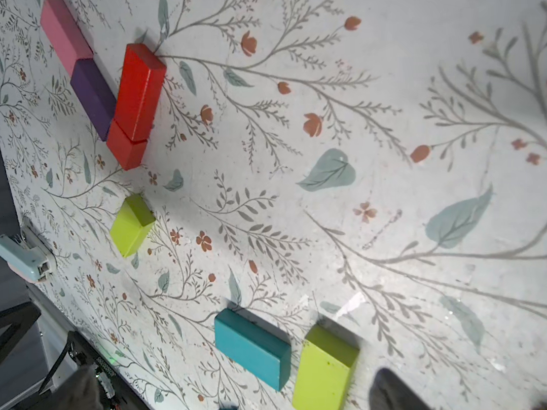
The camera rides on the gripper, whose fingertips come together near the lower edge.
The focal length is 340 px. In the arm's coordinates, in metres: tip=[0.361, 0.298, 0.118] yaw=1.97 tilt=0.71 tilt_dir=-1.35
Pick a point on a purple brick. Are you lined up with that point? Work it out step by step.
Purple brick: pixel (90, 87)
Where the gripper would land if lowered straight down: (377, 240)
Offset right in the image ≈ -0.236 m
Offset up in the image ≈ 0.058 m
Image right, in the arm's axes = (cos(yaw), sin(yaw)) = (cos(1.97), sin(1.97)) = (-0.389, 0.921)
Image up, in the arm's axes = (-sin(yaw), cos(yaw)) = (-0.921, -0.389)
Move = offset right × image right + offset up × image up = -0.236 × (-0.389, 0.921) + 0.058 × (-0.921, -0.389) = (0.038, -0.240) m
Target = tip + move = (0.361, 0.298) + (0.038, -0.240) = (0.399, 0.058) m
Distance to move = √(0.038² + (-0.240)²) = 0.243 m
Lined up (within 0.02 m)? 0.243 ≥ 0.02, so no
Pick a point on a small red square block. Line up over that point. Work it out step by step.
Small red square block: pixel (128, 151)
Where the gripper would land if lowered straight down: (377, 240)
Offset right in the image ≈ -0.194 m
Offset up in the image ≈ 0.014 m
Image right, in the arm's axes = (cos(yaw), sin(yaw)) = (cos(1.97), sin(1.97)) = (-0.389, 0.921)
Image up, in the arm's axes = (-sin(yaw), cos(yaw)) = (-0.921, -0.389)
Move = offset right × image right + offset up × image up = -0.194 × (-0.389, 0.921) + 0.014 × (-0.921, -0.389) = (0.063, -0.184) m
Target = tip + move = (0.361, 0.298) + (0.063, -0.184) = (0.424, 0.114) m
Distance to move = √(0.063² + (-0.184)²) = 0.194 m
Lined up before moving (within 0.02 m)? 0.194 ≥ 0.02, so no
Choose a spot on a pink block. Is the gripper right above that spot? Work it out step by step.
Pink block: pixel (70, 45)
Where the gripper would land if lowered straight down: (377, 240)
Offset right in the image ≈ -0.258 m
Offset up in the image ≈ 0.089 m
Image right, in the arm's axes = (cos(yaw), sin(yaw)) = (cos(1.97), sin(1.97)) = (-0.389, 0.921)
Image up, in the arm's axes = (-sin(yaw), cos(yaw)) = (-0.921, -0.389)
Move = offset right × image right + offset up × image up = -0.258 × (-0.389, 0.921) + 0.089 × (-0.921, -0.389) = (0.018, -0.272) m
Target = tip + move = (0.361, 0.298) + (0.018, -0.272) = (0.379, 0.026) m
Distance to move = √(0.018² + (-0.272)²) = 0.273 m
Lined up (within 0.02 m)? 0.273 ≥ 0.02, so no
